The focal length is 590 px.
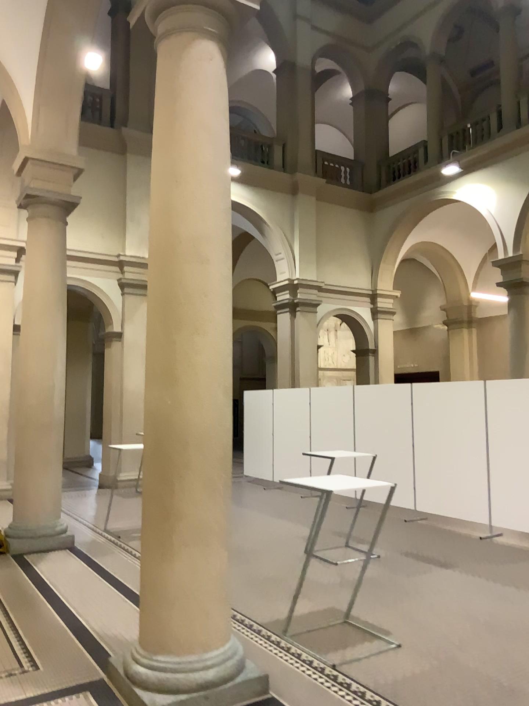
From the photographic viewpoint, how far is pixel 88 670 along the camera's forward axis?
3623 millimetres

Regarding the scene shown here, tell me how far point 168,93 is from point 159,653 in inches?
131

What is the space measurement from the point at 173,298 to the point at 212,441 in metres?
0.86

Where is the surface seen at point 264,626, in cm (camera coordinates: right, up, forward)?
(1, -206, 430)

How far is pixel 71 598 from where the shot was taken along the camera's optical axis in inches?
192

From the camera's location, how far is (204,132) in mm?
3520

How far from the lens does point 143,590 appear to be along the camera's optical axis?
3363 millimetres

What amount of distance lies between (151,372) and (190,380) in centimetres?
27

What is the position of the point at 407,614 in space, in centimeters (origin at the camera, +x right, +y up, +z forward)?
(110, -206, 448)

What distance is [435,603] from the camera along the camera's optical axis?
469 cm

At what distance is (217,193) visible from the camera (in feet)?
11.5

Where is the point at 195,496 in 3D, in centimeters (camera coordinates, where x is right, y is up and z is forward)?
(-38, -85, 331)

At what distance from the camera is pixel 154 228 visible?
11.6 ft

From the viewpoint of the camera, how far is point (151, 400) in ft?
11.3

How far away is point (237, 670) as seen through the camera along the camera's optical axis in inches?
129

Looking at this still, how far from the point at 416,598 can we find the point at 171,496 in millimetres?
2638

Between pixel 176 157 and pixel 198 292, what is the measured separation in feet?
2.78
